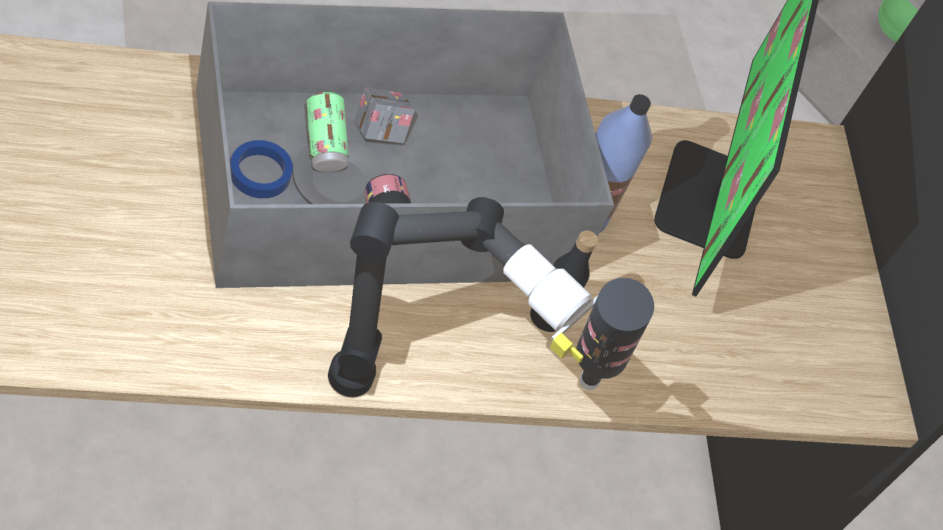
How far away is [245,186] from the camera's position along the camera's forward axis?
2526 mm

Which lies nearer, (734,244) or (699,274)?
(699,274)

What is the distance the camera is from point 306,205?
2291 mm

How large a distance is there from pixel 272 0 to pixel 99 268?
1.654 metres

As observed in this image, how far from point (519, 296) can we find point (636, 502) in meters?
0.969

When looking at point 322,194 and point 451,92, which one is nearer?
point 322,194

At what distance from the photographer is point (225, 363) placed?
7.762ft

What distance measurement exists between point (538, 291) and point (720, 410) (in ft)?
1.698

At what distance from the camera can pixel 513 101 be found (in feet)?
9.147

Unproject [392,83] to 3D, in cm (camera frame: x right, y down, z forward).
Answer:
(-13.8, -31.7, 270.8)

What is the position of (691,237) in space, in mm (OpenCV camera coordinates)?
(384, -48, 2703)

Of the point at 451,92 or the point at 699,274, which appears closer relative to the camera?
the point at 699,274

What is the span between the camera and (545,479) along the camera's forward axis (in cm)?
334.4

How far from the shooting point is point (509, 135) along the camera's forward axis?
2.742 metres

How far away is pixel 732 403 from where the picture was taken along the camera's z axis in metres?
2.544

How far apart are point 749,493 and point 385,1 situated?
1604mm

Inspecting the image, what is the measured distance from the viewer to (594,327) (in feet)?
6.797
